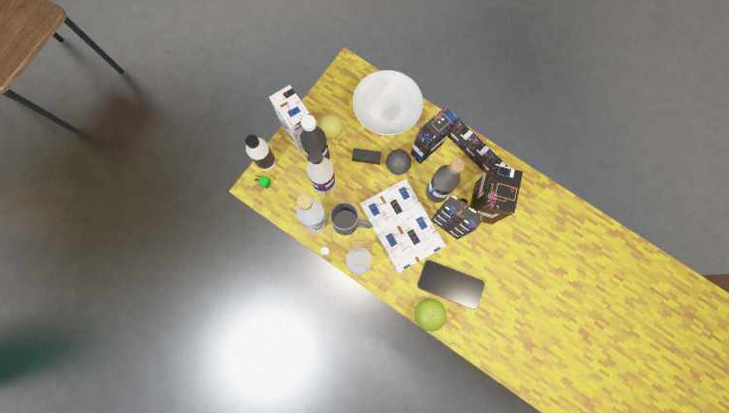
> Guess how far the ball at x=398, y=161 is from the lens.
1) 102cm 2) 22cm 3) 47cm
1) 102cm
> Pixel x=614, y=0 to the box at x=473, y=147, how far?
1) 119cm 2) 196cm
2) 196cm
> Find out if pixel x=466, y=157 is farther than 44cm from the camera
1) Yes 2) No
1) Yes
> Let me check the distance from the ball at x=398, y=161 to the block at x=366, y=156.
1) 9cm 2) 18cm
1) 9cm
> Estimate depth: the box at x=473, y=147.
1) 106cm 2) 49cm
1) 106cm
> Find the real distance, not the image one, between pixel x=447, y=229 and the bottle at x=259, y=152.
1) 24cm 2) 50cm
2) 50cm
